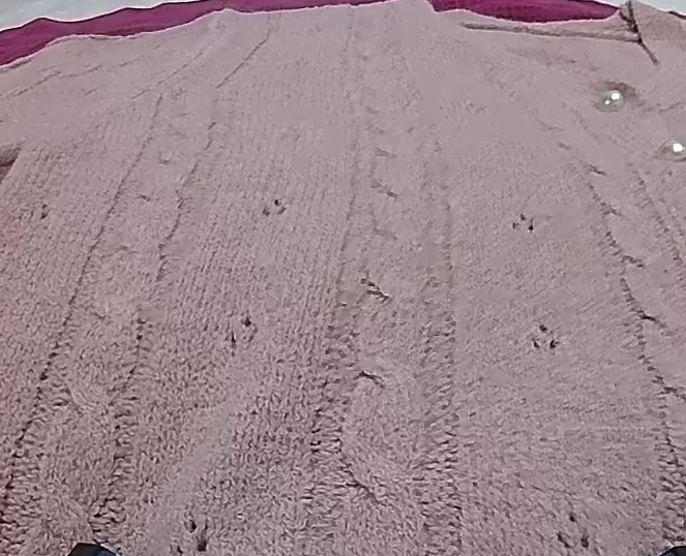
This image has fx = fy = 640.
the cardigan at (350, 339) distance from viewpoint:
13 cm
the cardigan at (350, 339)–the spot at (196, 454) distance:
4 cm
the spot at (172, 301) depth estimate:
14 cm
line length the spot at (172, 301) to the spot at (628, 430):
10 cm
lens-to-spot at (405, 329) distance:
14 cm
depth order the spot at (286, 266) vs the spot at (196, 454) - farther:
the spot at (286, 266)
